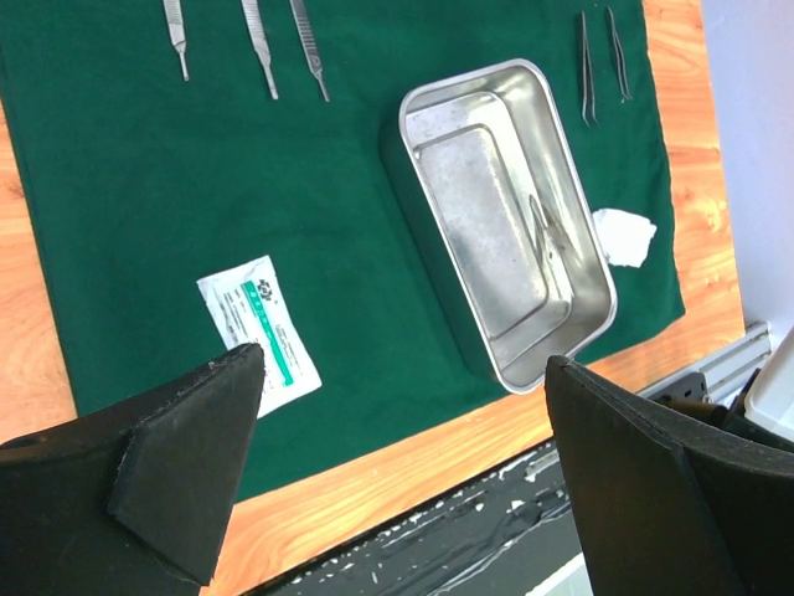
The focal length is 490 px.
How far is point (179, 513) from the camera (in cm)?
9.6
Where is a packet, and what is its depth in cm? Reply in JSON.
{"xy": [258, 325], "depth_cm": 30.6}
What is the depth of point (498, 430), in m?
0.417
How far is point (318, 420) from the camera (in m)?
0.325
